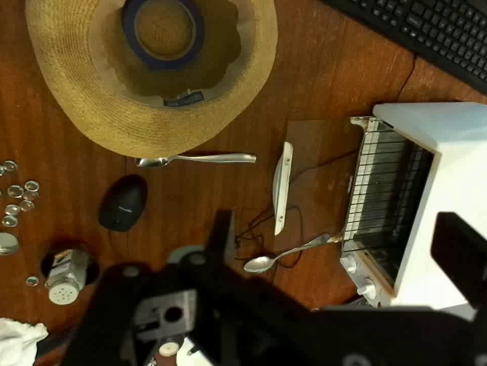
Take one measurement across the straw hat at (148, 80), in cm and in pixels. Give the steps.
Physical size ≈ 27.0 cm
Edges: (44, 80), (267, 80)
Apparent size = 267 − 44 = 223 px
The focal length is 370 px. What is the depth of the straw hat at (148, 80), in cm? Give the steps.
Depth = focal length × physical size ÷ apparent size = 370 × 27.0 ÷ 223 = 44.8 cm
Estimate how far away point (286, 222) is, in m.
0.772
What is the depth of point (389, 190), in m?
0.787
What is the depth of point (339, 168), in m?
0.745
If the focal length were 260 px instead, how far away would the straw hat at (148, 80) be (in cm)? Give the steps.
Depth = focal length × physical size ÷ apparent size = 260 × 27.0 ÷ 223 = 31.5 cm
